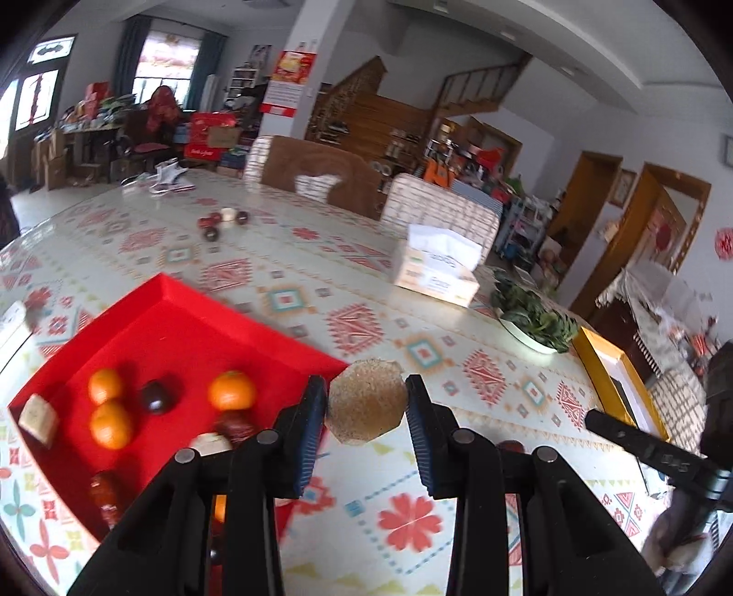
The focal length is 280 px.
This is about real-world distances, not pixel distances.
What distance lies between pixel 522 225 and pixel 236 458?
4.301 m

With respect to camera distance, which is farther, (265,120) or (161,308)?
(265,120)

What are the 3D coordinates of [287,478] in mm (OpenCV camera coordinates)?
(-22, 47, 65)

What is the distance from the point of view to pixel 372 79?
140.62 inches

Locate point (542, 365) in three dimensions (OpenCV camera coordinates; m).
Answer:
(0.305, 0.097, 0.412)

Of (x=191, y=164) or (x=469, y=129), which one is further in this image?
(x=469, y=129)

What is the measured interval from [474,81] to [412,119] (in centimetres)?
153.7

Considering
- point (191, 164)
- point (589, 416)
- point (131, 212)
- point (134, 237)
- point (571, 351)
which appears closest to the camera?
point (589, 416)

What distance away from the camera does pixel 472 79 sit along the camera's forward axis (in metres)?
3.311

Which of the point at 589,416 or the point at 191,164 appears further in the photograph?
the point at 191,164

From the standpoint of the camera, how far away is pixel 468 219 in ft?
2.948

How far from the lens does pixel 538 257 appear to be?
3.334m

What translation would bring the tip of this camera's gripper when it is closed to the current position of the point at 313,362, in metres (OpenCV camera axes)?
(-0.047, 0.014, 0.118)

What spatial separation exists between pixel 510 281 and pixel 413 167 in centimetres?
247.7

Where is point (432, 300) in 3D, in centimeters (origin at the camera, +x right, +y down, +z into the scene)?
(11.0, -1.4, 45.9)

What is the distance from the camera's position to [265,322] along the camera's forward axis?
299mm

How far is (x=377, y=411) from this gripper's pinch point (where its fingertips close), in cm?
2.5

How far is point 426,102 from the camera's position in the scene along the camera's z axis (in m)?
3.940

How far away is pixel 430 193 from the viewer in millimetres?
868

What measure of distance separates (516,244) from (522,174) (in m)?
1.550

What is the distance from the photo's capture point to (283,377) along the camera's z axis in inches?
9.71

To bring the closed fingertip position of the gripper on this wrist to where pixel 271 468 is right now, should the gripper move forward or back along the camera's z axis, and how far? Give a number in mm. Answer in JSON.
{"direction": "back", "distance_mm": 62}

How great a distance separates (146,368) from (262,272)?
213mm

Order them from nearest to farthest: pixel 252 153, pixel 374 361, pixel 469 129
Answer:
1. pixel 374 361
2. pixel 252 153
3. pixel 469 129

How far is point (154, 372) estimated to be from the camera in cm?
19.4

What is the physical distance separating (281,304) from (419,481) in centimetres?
24.7

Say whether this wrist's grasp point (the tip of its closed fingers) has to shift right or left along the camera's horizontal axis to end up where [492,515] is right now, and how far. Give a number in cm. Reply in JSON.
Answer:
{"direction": "right", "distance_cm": 2.9}
